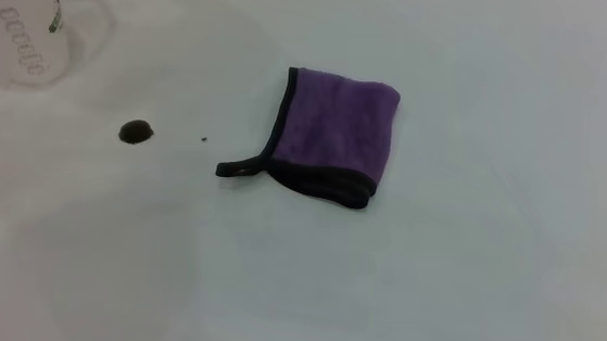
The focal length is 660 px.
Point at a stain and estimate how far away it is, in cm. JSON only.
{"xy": [134, 131], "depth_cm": 57.5}
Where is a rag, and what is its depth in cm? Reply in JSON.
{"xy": [331, 139], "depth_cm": 57.1}
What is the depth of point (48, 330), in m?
0.476
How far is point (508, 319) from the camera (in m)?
0.507
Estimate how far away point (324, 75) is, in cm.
60.9
